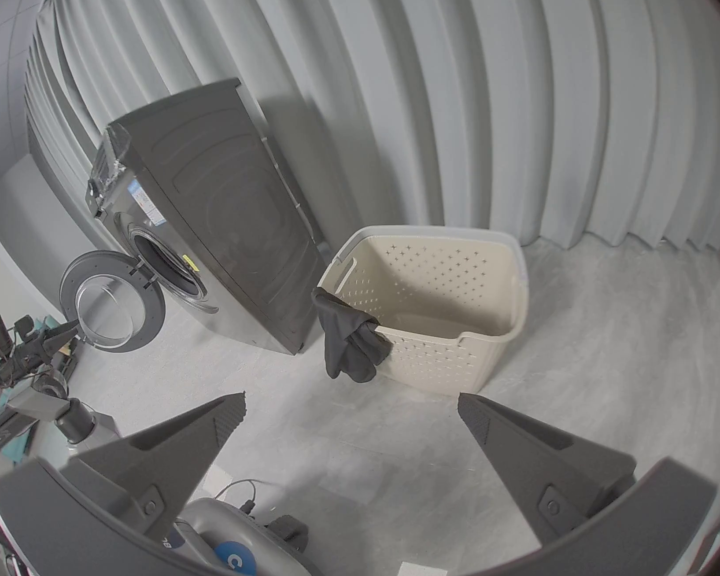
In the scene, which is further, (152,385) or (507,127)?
(152,385)

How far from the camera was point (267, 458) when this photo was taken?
0.563 m

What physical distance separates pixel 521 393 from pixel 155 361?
168.6 cm

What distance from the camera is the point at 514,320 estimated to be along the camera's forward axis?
315 millimetres

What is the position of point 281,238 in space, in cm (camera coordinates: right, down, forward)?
(-24.6, -15.6, 68.8)

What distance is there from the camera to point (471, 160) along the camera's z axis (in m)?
0.619

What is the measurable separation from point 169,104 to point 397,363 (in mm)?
792

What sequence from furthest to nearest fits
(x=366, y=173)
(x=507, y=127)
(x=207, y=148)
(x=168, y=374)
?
(x=168, y=374)
(x=366, y=173)
(x=507, y=127)
(x=207, y=148)

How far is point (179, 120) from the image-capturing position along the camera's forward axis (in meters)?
0.339

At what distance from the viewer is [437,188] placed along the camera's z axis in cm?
77.8

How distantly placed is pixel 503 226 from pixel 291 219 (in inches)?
31.01

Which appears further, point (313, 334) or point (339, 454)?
point (313, 334)

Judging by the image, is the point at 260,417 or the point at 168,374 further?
the point at 168,374

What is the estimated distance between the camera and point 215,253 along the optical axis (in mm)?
480

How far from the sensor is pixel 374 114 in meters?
0.649

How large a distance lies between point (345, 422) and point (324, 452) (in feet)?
0.336

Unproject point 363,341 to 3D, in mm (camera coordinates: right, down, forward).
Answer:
(7, 104, 435)

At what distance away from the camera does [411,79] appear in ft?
1.647

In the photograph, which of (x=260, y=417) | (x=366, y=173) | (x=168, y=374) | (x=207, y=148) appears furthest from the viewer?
(x=168, y=374)

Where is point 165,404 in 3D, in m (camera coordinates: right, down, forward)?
(-0.898, 0.557, 0.784)

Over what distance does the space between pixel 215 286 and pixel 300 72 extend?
2.374 feet

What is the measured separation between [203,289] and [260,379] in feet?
1.268

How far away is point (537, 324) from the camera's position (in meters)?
0.601
